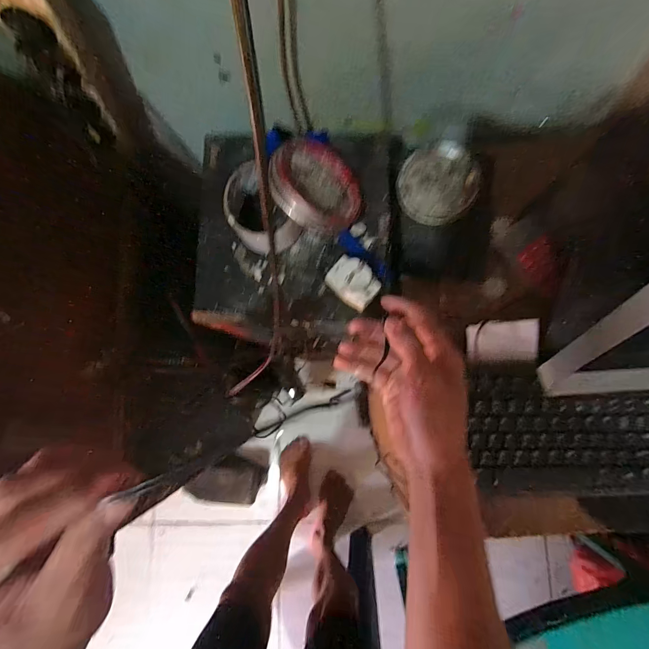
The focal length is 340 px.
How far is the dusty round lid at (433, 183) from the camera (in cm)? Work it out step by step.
Endpoints: (441, 140), (441, 226)
True size: about 11.2 cm
Size in the image = 226 - 140 = 86 px
Distance from the camera = focal length * true size / size in the image = 340 * 11.2 / 86 = 44.3 cm
